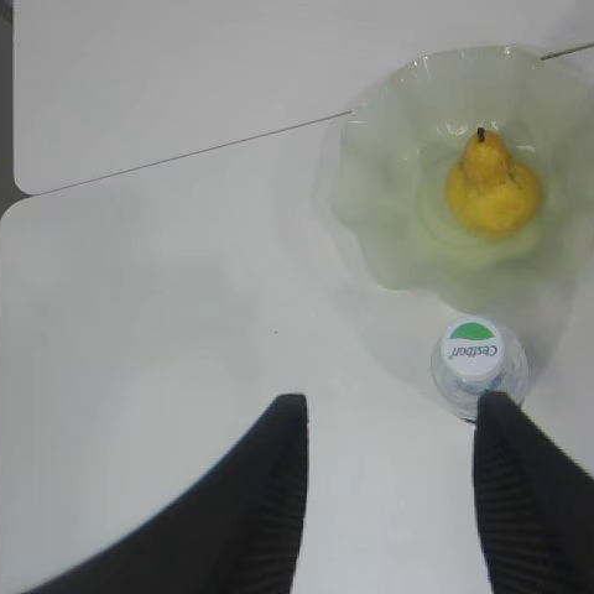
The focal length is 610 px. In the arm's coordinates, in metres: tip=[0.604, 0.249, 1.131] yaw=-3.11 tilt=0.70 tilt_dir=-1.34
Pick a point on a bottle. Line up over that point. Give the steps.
Bottle: at (477, 359)
Spot straight below the gripper: (463, 466)
Offset right in the picture ≈ 0.016 m
Offset up in the picture ≈ 0.048 m
Picture right, in the arm's axes = (cos(yaw), sin(yaw)) = (cos(-3.11), sin(-3.11)) = (-1.000, -0.032)
Picture up, in the arm's axes = (-sin(yaw), cos(yaw)) = (0.032, -1.000)
Move = offset right × picture right + offset up × picture up = 0.016 × (-1.000, -0.032) + 0.048 × (0.032, -1.000) = (-0.014, -0.049) m
Target = tip + move = (0.604, 0.249) + (-0.014, -0.049) = (0.590, 0.200) m
Length of the move = √((-0.014)² + (-0.049)²) = 0.051 m
Lined up already (within 0.02 m)? 0.051 ≥ 0.02, so no
